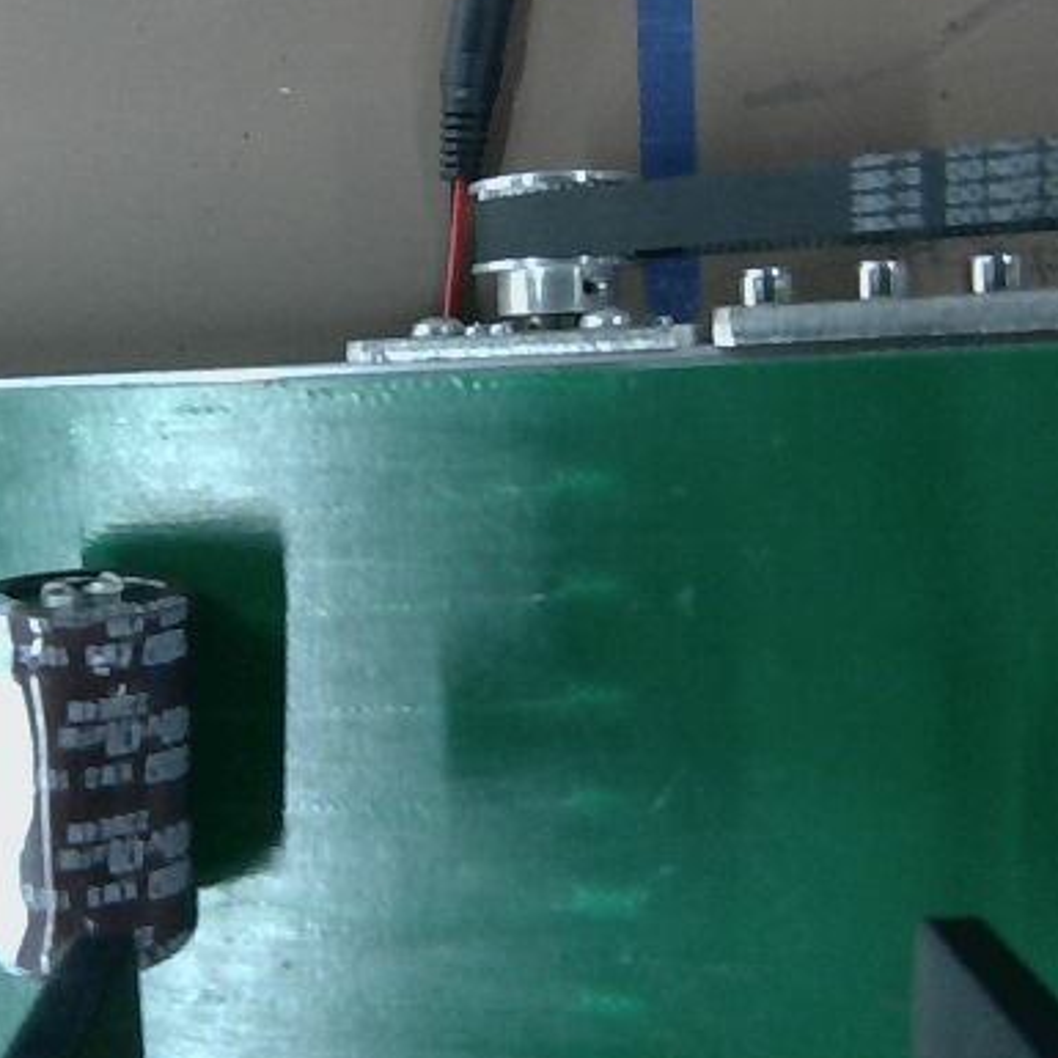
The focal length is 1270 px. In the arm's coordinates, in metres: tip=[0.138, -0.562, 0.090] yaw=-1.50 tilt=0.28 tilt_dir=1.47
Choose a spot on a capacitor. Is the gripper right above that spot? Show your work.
Capacitor: at (78, 649)
Going straight down, the gripper lands at: (553, 887)
Error right in the picture ≈ -0.063 m
Error up in the picture ≈ 0.037 m
Picture right, in the arm's axes = (cos(yaw), sin(yaw)) = (cos(-1.50), sin(-1.50)) = (0.071, -0.997)
Picture up, in the arm's axes = (-sin(yaw), cos(yaw)) = (0.997, 0.071)
Move = error right × picture right + error up × picture up = -0.063 × (0.071, -0.997) + 0.037 × (0.997, 0.071) = (0.032, 0.065) m
New position = tip + move = (0.138, -0.562) + (0.032, 0.065) = (0.170, -0.497) m
Distance to move = √(0.032² + 0.065²) = 0.072 m
Lined up (within 0.02 m)? 0.072 ≥ 0.02, so no
